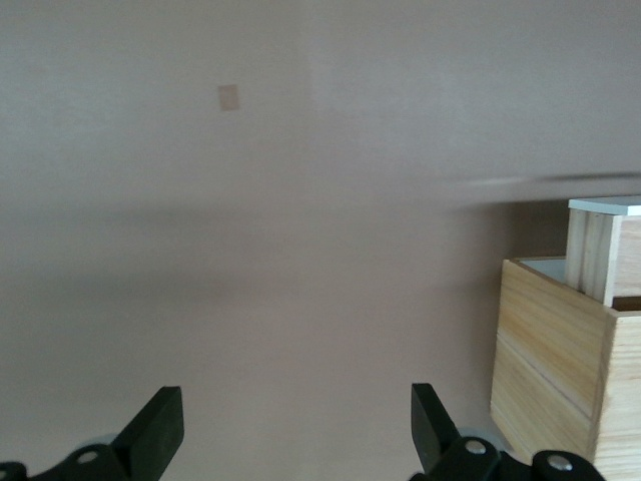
- the box seen at (566, 383) depth along approach from the fingertips: 9.8 in
- sideways alignment to the box seen at (566, 383): right 10.8 in
